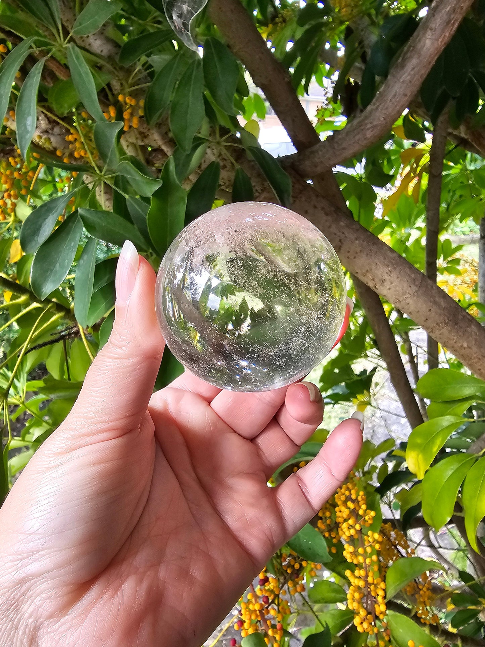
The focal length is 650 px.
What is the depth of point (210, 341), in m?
0.227
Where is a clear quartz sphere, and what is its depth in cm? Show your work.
Position in the image: (251, 296)
Edges: (161, 331), (339, 261)
Apparent size = sqrt((339 - 161)^2 + (331 - 261)^2) = 191 px
Actual size: about 6.7 cm
Depth = focal length * actual size / apparent size = 650 * 6.7 / 191 = 22.8 cm
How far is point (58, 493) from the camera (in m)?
0.253
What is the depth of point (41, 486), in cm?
25.7
